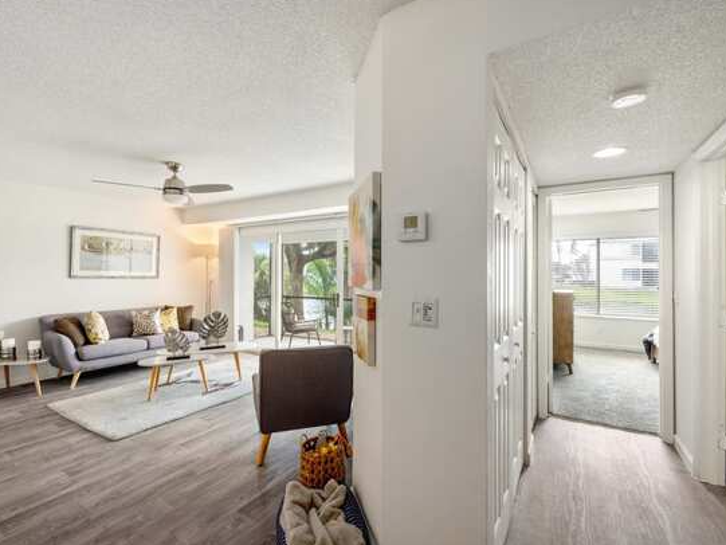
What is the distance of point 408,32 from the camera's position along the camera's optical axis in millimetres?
1475

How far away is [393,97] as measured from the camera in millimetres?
1517

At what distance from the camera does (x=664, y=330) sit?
2.78m

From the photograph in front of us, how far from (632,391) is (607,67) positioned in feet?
13.0

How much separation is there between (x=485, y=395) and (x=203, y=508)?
5.80 ft

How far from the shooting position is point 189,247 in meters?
6.57

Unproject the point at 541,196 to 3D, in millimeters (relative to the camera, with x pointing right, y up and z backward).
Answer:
(1705, 724, -3344)

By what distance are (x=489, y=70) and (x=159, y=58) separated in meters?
1.70

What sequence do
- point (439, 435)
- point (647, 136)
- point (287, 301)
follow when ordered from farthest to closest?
point (287, 301)
point (647, 136)
point (439, 435)

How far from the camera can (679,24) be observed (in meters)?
1.17

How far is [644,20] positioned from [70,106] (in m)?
3.24

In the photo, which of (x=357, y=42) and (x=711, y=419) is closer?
(x=357, y=42)

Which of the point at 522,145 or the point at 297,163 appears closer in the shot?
the point at 522,145

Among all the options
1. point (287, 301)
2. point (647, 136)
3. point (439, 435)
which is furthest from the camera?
point (287, 301)

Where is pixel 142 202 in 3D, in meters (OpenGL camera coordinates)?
(-3.55, 1.14, -5.73)

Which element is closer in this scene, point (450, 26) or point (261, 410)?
point (450, 26)

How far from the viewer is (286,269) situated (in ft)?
19.9

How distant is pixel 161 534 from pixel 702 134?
3.71 meters

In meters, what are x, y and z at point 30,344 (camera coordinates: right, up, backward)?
(-3.71, -0.80, -3.99)

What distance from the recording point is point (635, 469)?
94.3 inches

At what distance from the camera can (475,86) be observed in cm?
132

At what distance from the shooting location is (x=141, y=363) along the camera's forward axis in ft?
12.2

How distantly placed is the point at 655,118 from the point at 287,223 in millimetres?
5005
